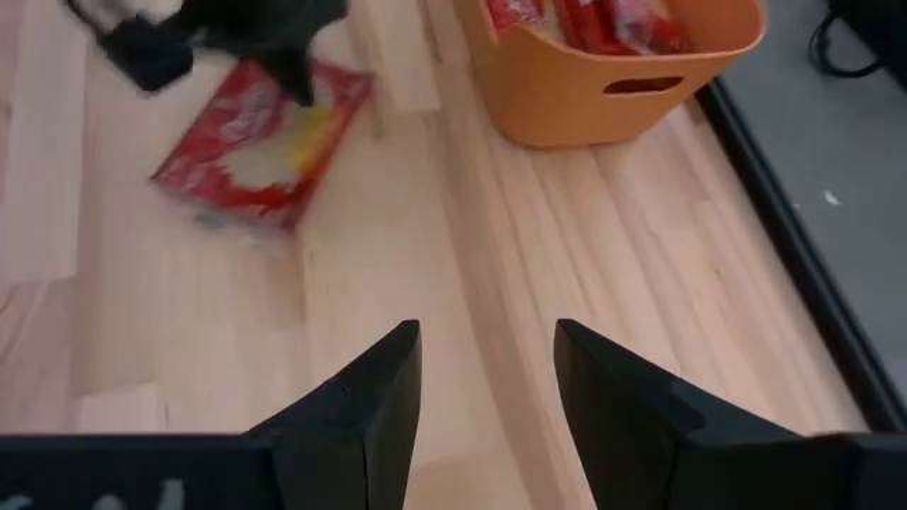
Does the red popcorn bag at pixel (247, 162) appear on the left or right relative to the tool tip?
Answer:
left
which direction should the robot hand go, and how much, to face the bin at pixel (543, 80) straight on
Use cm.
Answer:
5.1 centimetres right, then 5.9 centimetres up
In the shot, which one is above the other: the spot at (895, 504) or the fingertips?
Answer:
the fingertips
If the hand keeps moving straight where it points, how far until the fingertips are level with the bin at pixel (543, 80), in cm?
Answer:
23.1 centimetres
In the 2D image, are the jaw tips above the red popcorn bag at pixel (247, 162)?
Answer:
no
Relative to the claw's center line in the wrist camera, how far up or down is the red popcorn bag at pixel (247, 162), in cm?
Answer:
0.4 centimetres up
